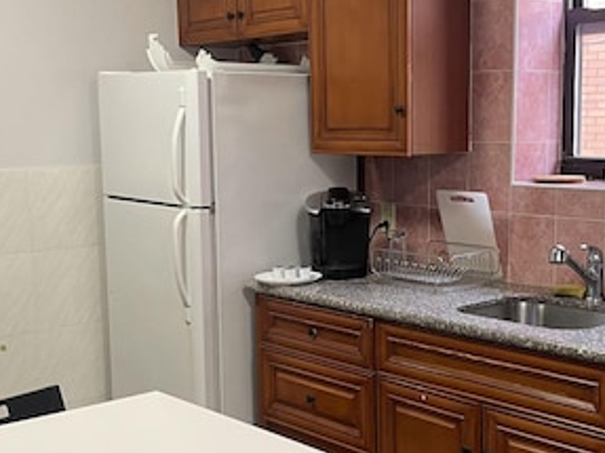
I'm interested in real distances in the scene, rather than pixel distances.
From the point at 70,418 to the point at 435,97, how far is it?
1.76 metres

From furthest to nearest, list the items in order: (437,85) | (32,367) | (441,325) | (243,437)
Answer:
(32,367), (437,85), (441,325), (243,437)

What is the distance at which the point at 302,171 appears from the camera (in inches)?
161

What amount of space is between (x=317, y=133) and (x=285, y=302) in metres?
0.69

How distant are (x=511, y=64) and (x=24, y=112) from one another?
1.98 metres

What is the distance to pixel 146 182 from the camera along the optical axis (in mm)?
4096

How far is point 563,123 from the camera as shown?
3.75m

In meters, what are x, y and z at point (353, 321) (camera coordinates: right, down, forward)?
(0.17, 0.33, 3.48)

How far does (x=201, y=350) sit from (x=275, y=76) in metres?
1.09

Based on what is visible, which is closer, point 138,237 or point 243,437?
point 243,437

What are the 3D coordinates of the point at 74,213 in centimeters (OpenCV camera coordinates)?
(-96, -5, 442)

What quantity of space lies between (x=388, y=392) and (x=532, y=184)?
0.93 m

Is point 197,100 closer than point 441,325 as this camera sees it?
No

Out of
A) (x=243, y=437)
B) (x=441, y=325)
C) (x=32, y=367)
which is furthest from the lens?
(x=32, y=367)

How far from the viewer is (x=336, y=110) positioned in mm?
3911

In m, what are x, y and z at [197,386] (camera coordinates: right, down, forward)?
(-0.40, 0.62, 3.93)

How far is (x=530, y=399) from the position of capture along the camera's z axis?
9.38ft

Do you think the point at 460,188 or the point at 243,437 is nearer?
the point at 243,437

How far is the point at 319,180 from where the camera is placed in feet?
13.6

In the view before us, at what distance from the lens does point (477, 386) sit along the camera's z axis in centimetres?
303

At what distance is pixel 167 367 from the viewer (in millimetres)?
4088

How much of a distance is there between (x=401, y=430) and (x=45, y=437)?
1.27 m

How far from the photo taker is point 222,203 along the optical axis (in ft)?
12.7
